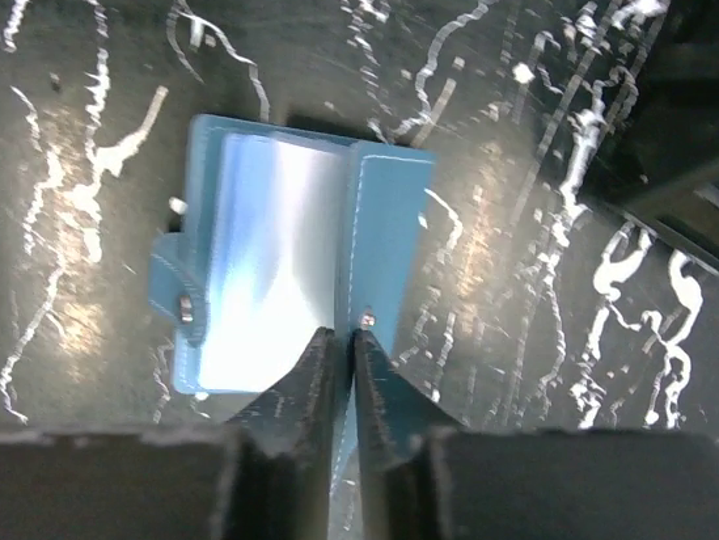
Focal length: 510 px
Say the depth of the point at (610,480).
about 32 mm
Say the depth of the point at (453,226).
about 209 mm
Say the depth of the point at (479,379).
about 236 mm
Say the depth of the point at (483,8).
about 184 mm
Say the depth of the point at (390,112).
about 188 mm
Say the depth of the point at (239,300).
about 186 mm
